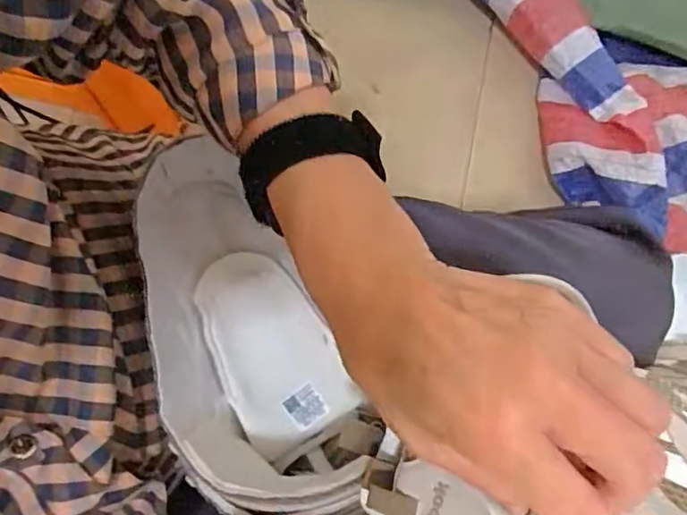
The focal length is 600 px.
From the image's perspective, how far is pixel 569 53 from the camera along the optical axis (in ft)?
2.681

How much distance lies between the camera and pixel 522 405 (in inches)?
7.44

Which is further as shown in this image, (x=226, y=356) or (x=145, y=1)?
(x=226, y=356)

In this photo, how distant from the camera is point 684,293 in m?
0.482

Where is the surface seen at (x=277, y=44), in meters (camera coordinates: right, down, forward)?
(-0.029, -0.093, 0.261)

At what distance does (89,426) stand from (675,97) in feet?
2.978

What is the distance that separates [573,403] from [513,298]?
4.4 centimetres

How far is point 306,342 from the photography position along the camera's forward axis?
401 millimetres

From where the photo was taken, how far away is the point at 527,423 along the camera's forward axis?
188mm

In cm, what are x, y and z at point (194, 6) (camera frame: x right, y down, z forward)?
(-6.4, -10.8, 25.6)

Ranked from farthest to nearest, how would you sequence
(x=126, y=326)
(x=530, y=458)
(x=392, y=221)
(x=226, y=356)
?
(x=226, y=356)
(x=126, y=326)
(x=392, y=221)
(x=530, y=458)

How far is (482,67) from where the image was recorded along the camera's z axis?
895 millimetres

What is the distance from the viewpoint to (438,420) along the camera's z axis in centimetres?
20.0

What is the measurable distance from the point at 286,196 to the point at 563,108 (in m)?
0.715

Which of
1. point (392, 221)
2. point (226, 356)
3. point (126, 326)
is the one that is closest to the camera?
point (392, 221)

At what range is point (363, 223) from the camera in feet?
0.805

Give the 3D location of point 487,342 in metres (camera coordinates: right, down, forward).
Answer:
(0.050, 0.029, 0.205)

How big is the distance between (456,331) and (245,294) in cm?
20.5

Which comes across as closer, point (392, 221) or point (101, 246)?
point (392, 221)

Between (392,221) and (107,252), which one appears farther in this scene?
(107,252)

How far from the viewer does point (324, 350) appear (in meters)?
0.404

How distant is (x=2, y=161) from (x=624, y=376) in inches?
9.36

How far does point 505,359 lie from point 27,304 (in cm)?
19.5
